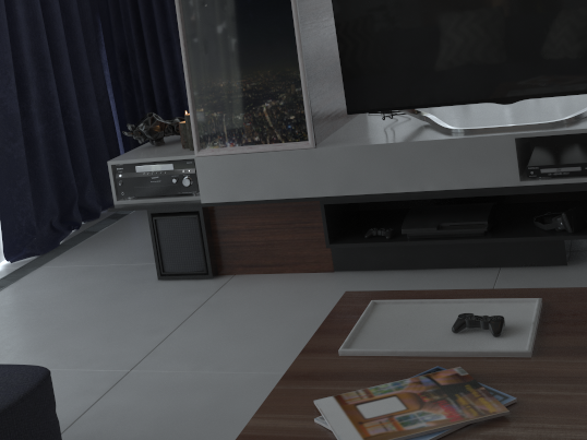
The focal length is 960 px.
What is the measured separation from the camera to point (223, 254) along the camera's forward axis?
156 inches

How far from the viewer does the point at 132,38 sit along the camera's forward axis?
540cm

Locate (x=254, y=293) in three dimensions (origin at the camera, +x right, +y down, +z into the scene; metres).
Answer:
(-0.15, 0.27, 3.73)

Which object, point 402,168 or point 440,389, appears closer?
point 440,389

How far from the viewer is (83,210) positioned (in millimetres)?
5240

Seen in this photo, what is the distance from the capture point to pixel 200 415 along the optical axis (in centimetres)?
279

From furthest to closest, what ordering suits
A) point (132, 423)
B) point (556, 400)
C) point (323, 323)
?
point (132, 423) → point (323, 323) → point (556, 400)

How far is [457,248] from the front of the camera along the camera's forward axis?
365 cm

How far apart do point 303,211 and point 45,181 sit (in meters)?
1.69

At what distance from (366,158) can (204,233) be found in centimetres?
75

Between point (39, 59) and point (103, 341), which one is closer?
point (103, 341)

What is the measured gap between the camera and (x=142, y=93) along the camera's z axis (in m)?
5.41

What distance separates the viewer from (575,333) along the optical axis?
2.12 meters

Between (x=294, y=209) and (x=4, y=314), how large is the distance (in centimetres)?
122

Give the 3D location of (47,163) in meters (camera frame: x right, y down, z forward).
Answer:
(-1.27, -0.29, 4.95)

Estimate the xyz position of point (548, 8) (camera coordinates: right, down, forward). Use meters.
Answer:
(0.92, -0.76, 3.44)

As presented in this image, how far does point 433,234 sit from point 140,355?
1.15 m

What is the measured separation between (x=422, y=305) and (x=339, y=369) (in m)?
0.37

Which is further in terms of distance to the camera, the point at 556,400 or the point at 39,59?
the point at 39,59

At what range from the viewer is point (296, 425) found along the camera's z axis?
189 cm

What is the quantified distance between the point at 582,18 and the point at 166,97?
2692 millimetres

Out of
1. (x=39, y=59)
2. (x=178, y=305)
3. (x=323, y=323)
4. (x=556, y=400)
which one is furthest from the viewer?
(x=39, y=59)

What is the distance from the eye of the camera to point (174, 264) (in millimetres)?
3997
